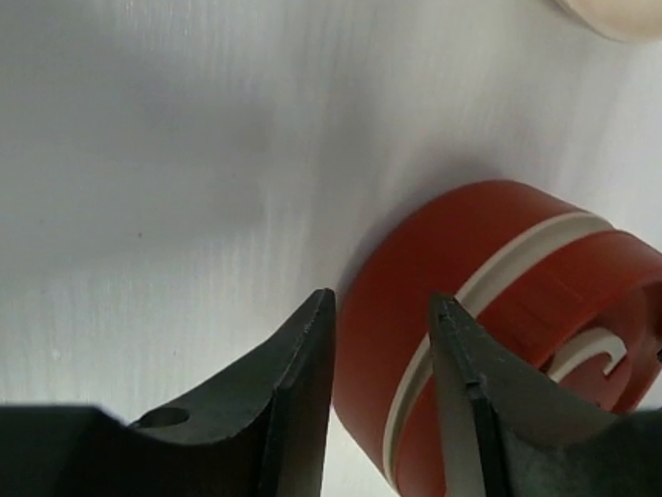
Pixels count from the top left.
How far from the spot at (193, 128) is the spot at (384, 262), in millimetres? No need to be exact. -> 74
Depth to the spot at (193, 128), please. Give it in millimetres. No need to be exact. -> 141
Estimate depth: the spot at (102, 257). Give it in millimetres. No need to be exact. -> 145
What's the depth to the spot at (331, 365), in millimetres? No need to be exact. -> 133
